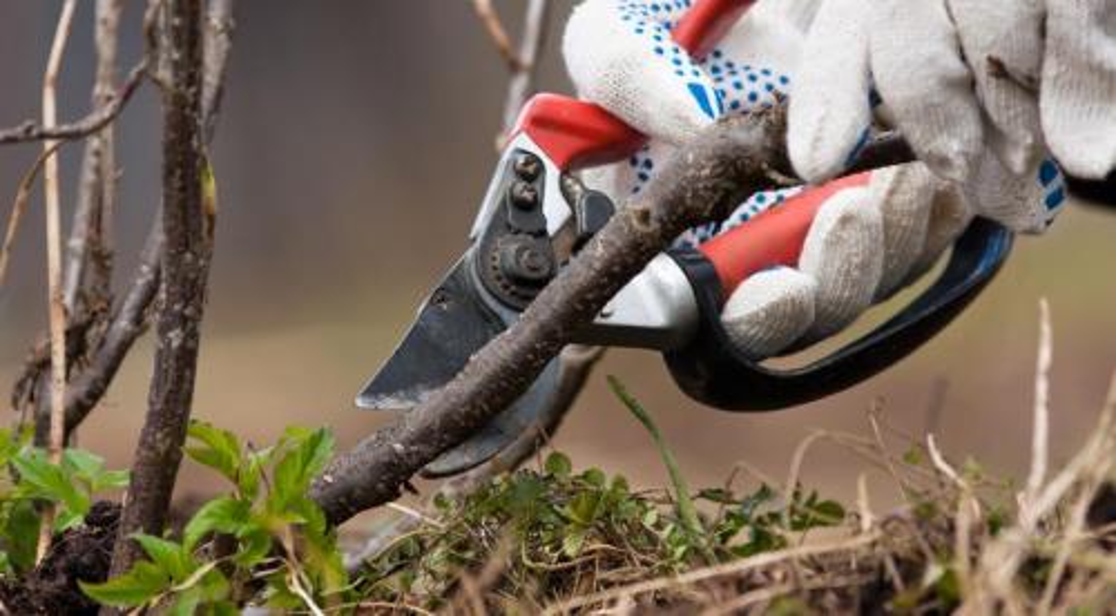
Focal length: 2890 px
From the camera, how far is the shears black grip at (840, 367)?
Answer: 93.3 centimeters
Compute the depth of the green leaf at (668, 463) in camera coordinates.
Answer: 86.1 centimeters
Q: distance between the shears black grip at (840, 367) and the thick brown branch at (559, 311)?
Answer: 14.1 centimeters
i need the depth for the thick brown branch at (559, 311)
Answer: 82.6 centimeters
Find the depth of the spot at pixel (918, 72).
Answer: 77.8 centimeters
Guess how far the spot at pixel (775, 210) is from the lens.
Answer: 94.9 centimeters
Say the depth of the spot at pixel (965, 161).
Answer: 78.7 centimeters
